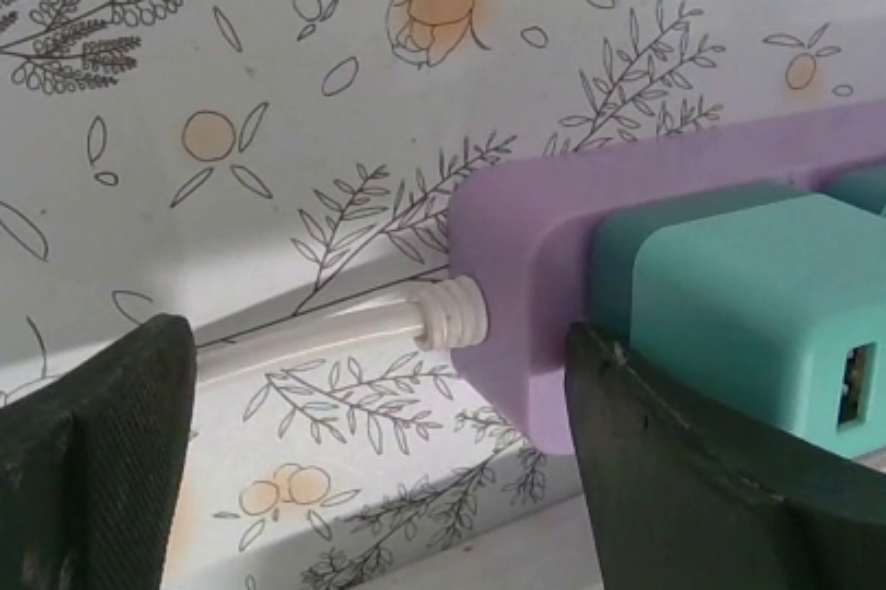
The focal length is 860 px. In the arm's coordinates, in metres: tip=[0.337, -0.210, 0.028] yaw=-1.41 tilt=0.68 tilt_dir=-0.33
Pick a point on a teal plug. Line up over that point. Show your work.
Teal plug: pixel (817, 315)
Spot straight below the gripper: (347, 307)
Error right in the image ≈ 0.039 m
Error up in the image ≈ 0.018 m
Image right, in the arm's axes = (cos(yaw), sin(yaw)) = (cos(-1.41), sin(-1.41)) = (0.160, -0.987)
Image up, in the arm's axes = (-sin(yaw), cos(yaw)) = (0.987, 0.160)
Move = error right × image right + error up × image up = 0.039 × (0.160, -0.987) + 0.018 × (0.987, 0.160) = (0.024, -0.036) m
Goal = tip + move = (0.337, -0.210) + (0.024, -0.036) = (0.361, -0.246) m
Distance to move = √(0.024² + (-0.036)²) = 0.043 m
Lined up to begin with (within 0.02 m)? 0.043 ≥ 0.02, so no
